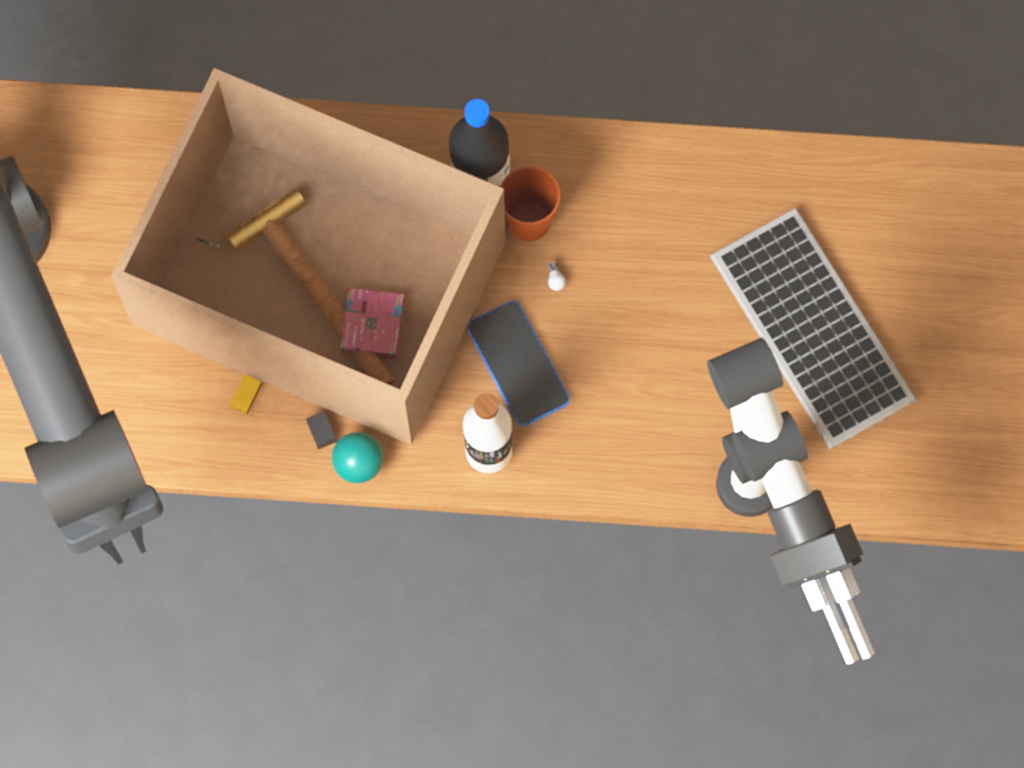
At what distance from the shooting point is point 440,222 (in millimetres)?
4297

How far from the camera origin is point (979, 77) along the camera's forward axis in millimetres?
5154

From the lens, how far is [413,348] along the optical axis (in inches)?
167.58

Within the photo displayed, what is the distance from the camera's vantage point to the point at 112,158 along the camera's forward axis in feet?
14.21

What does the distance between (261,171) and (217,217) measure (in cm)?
8.5

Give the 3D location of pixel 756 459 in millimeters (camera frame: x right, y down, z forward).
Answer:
(292, 90, 3903)

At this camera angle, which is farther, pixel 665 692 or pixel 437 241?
pixel 665 692

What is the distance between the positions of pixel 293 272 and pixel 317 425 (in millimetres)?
210

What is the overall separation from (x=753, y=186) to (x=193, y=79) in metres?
1.20

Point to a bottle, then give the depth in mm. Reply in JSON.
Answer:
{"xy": [488, 434], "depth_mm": 4060}

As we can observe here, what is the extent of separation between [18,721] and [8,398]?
32.27 inches

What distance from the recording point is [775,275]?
4.26 metres

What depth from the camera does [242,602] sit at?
4945 millimetres

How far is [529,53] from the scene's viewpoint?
16.964ft

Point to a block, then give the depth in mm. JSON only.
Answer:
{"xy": [321, 430], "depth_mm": 4207}

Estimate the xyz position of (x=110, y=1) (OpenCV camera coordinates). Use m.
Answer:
(-0.638, -0.608, 5.200)

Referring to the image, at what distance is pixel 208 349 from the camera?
4210 millimetres

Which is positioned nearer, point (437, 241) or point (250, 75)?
point (437, 241)
